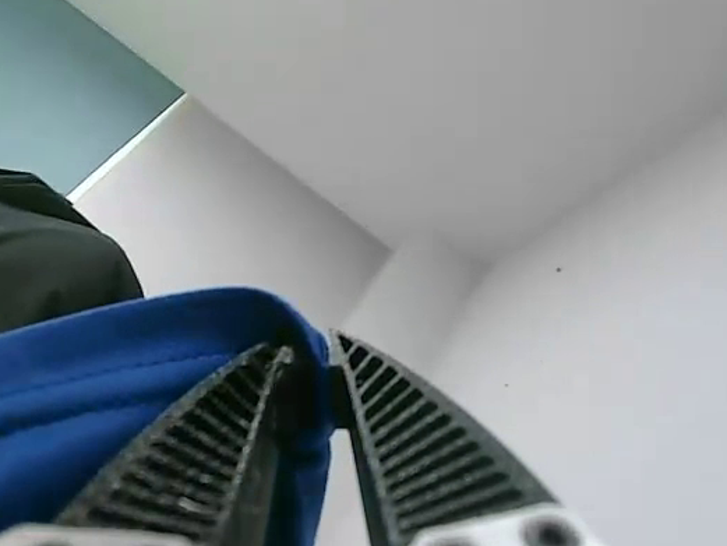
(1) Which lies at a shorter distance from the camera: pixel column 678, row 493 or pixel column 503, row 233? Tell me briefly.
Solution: Looks like pixel column 678, row 493.
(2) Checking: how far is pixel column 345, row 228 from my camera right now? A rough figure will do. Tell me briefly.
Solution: Somewhere near 155 cm.
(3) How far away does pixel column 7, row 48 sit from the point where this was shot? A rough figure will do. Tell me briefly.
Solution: Estimated at 146 cm.
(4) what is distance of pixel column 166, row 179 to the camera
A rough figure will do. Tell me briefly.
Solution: 144 cm, roughly.
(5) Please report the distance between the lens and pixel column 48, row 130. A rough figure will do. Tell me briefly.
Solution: Around 144 cm.
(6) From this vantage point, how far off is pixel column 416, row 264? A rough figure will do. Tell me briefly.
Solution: The camera is 146 cm from pixel column 416, row 264.
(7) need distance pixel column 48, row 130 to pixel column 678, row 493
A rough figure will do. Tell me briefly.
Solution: The distance is about 142 cm.
